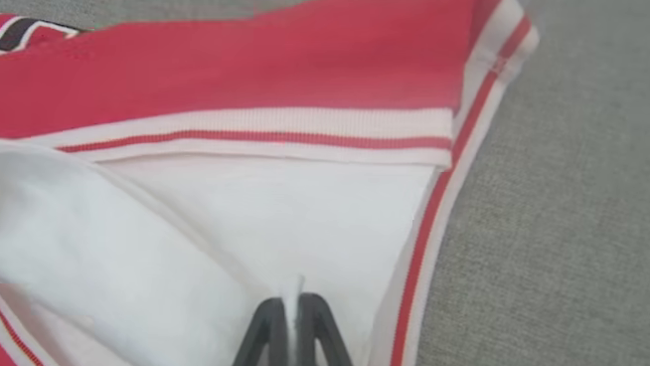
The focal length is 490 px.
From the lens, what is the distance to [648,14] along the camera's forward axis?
0.593ft

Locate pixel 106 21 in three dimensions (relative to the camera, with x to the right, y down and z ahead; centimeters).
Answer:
(-8.3, -6.1, 18.4)

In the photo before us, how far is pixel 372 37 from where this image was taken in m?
0.149

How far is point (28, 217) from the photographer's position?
0.123 meters

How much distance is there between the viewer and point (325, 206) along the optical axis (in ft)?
0.466

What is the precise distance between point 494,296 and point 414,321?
0.087 ft

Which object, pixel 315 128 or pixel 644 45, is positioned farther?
pixel 644 45

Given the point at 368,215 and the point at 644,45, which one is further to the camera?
the point at 644,45

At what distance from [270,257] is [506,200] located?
79 mm

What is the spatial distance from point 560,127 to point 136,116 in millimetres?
137

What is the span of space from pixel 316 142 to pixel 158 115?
0.163 ft

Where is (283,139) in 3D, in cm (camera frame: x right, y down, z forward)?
(-1.2, -1.2, 14.5)

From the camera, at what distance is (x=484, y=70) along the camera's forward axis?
17.0 centimetres

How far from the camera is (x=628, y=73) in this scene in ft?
0.570

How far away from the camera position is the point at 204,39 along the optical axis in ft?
0.518

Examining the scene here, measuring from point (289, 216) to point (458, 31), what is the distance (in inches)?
2.85

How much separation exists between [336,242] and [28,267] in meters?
0.085

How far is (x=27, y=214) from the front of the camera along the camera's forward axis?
123mm

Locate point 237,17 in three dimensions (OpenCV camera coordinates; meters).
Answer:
(-0.032, -0.060, 0.181)

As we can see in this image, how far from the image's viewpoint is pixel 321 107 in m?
0.146
